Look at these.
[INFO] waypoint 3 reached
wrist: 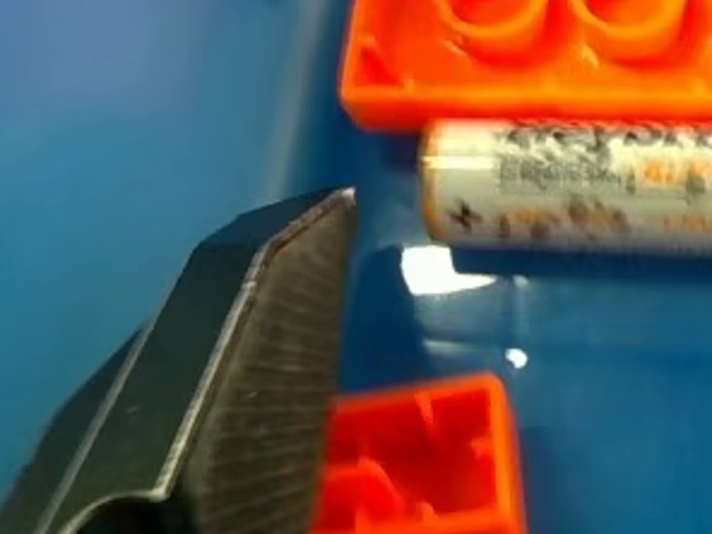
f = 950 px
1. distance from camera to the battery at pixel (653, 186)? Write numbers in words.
Ten centimetres.
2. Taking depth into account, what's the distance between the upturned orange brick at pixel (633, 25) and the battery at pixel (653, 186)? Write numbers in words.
Two centimetres.
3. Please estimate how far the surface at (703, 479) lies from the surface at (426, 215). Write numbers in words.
Four centimetres.
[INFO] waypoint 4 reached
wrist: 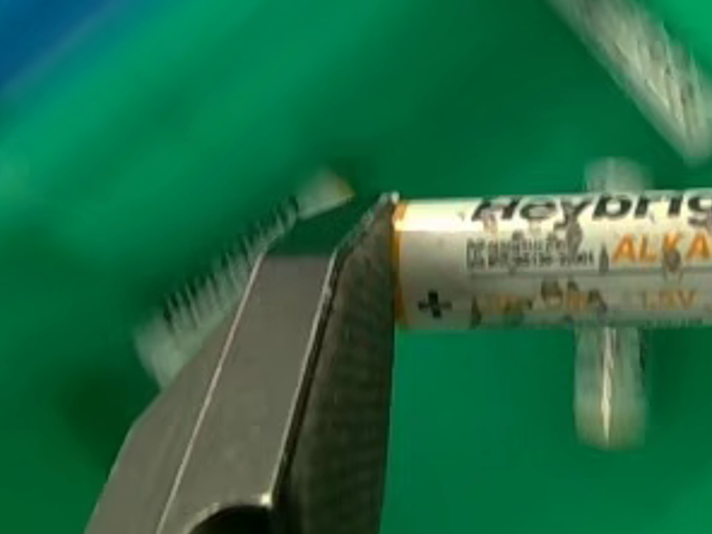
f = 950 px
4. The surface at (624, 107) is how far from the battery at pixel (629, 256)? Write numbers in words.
Eleven centimetres.
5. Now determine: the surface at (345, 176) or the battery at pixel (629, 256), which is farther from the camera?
The surface at (345, 176).
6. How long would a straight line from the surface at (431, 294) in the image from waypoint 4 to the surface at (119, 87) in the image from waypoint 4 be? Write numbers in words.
Six centimetres.
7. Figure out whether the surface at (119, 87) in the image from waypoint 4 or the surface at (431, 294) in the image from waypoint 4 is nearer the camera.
The surface at (431, 294) in the image from waypoint 4.
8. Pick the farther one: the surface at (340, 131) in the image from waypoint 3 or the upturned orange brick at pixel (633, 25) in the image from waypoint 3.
The surface at (340, 131) in the image from waypoint 3.
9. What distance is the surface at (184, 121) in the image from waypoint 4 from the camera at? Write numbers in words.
Fifteen centimetres.
